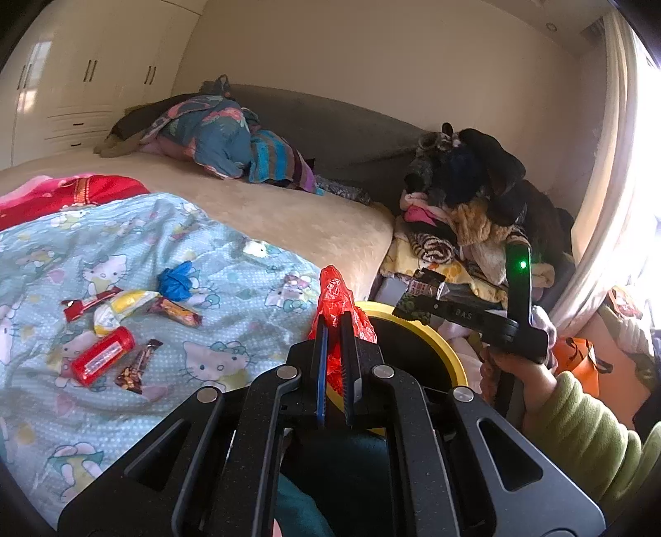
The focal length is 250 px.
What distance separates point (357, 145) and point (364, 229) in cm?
85.5

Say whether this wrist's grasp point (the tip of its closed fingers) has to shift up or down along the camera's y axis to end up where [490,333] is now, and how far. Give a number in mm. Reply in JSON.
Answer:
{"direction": "down", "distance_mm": 32}

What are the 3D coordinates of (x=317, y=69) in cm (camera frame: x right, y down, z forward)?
(-11.1, -157.8, 163.8)

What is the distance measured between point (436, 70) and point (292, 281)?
1951mm

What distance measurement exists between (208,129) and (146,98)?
2154 mm

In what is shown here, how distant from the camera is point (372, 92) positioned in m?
1.595

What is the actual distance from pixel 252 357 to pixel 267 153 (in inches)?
43.52

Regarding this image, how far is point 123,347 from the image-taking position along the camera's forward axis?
207 mm

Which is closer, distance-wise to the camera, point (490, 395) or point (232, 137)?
point (490, 395)

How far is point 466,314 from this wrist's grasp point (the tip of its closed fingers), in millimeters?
166

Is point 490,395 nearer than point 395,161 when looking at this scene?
Yes

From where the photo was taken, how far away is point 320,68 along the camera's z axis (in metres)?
1.629

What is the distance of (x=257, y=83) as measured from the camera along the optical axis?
1814mm

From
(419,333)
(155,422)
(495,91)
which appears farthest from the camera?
(495,91)

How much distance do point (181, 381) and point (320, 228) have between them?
0.691m

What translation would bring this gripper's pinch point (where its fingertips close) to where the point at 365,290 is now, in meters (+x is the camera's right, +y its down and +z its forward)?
(0.120, 0.059, 0.728)

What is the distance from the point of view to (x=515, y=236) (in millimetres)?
874

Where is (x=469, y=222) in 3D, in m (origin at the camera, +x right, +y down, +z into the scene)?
(0.586, -0.173, 0.952)

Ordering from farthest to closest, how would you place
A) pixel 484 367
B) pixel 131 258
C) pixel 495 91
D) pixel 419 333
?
pixel 495 91 → pixel 419 333 → pixel 131 258 → pixel 484 367

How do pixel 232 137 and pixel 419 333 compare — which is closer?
pixel 419 333

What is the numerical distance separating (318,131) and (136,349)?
5.648ft

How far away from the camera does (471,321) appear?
8.62 inches

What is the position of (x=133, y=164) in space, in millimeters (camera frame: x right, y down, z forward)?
(-991, -494, 922)

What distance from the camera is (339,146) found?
1590 millimetres

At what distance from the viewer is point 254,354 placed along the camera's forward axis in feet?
0.985

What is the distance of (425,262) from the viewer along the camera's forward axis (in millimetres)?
1069

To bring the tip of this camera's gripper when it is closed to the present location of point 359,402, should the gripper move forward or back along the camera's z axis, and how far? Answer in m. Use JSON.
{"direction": "back", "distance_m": 0.063}
